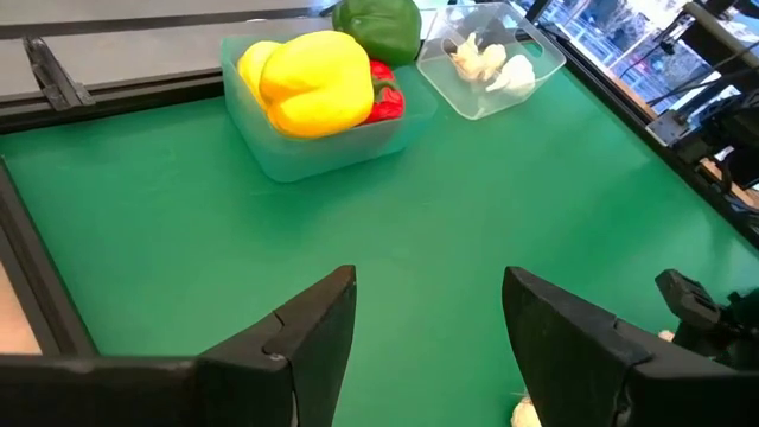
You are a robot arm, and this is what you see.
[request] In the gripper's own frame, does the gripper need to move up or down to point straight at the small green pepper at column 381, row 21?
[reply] Up.
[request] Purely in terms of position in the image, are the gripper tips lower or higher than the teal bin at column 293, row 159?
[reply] Lower.
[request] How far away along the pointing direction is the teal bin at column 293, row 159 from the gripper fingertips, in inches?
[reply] 9 inches.
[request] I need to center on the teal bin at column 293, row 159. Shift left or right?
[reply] Left.
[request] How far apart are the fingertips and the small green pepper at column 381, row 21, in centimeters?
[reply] 32 centimeters.
